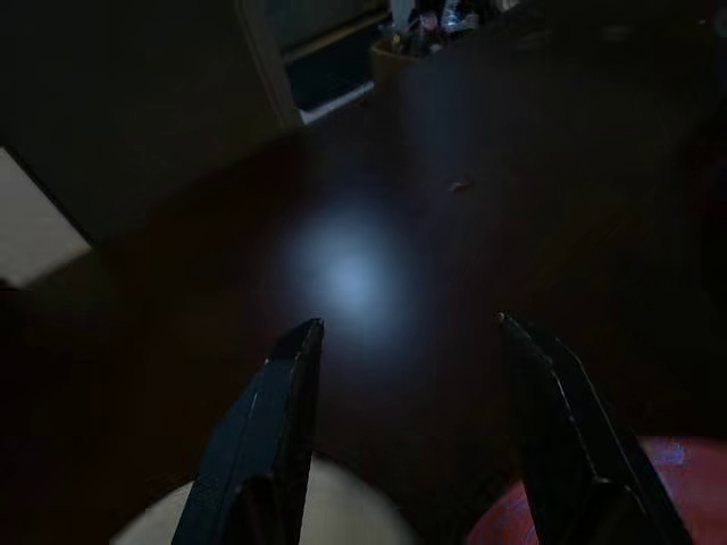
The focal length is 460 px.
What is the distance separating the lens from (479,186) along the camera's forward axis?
40.7 cm

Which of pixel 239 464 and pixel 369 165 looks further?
pixel 369 165

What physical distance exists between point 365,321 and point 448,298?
60 millimetres

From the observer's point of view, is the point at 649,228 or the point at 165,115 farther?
the point at 165,115

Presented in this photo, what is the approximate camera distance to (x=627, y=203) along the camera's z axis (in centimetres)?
34.9

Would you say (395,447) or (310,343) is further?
(395,447)

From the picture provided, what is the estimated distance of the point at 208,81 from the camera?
2.943ft

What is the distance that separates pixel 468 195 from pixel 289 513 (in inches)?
14.01

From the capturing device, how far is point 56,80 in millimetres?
839

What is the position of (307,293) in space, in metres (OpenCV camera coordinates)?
(-0.046, 0.020, 0.360)

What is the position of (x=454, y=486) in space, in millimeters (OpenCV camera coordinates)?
(44, 110, 232)

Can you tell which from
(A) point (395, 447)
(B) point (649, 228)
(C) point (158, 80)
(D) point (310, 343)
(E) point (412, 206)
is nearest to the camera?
(D) point (310, 343)

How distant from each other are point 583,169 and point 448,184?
0.370 feet

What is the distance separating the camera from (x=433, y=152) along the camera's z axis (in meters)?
0.465

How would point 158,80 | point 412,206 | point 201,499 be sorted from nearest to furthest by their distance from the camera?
point 201,499, point 412,206, point 158,80

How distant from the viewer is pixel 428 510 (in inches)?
8.92

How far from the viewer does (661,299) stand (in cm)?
28.4

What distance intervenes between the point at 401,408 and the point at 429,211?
18.5 cm

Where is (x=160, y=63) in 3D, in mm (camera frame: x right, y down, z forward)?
(-383, -380, 867)

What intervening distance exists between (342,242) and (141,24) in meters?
0.714

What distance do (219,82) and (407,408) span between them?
831 mm

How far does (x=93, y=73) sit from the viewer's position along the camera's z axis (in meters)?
0.852

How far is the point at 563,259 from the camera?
1.065 ft
